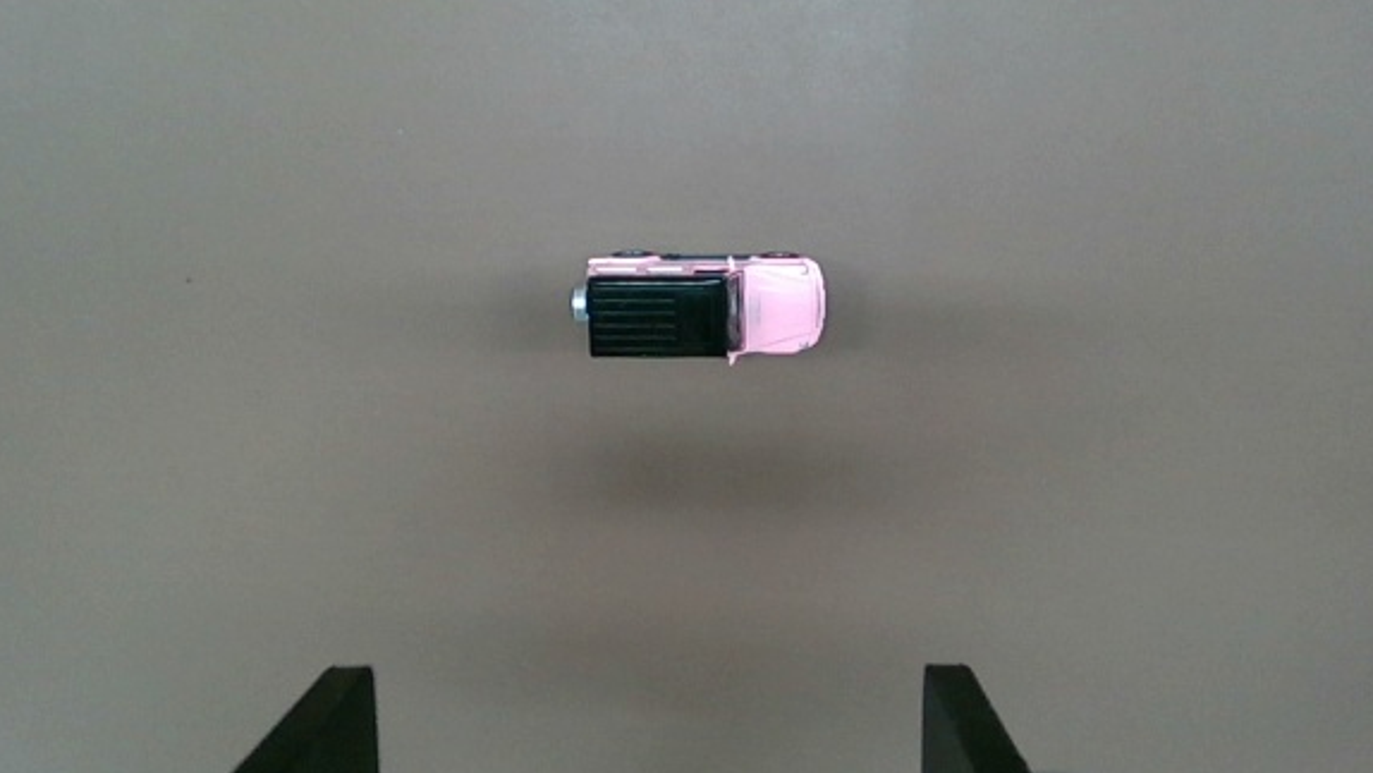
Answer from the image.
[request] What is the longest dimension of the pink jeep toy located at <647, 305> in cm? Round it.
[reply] I'd put the pink jeep toy located at <647, 305> at 13 cm.
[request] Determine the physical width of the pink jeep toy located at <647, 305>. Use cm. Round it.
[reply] Probably around 5 cm.
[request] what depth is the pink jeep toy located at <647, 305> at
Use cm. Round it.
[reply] 47 cm from the camera.
